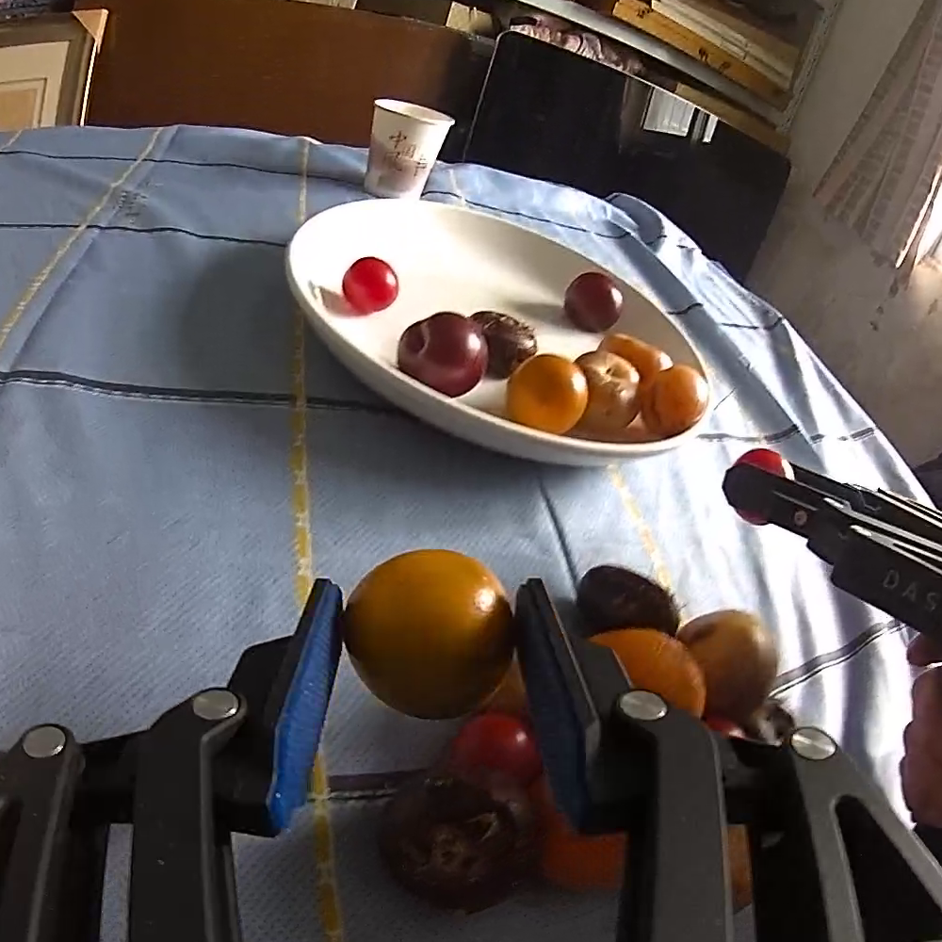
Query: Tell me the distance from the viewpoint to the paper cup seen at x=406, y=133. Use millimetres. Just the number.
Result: 440
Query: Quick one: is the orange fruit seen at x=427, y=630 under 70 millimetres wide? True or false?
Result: true
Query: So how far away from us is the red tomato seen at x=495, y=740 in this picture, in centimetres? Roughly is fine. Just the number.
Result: 15
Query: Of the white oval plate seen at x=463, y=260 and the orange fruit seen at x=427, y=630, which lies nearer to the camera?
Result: orange fruit
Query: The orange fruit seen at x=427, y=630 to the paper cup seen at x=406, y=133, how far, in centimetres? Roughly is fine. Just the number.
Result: 45
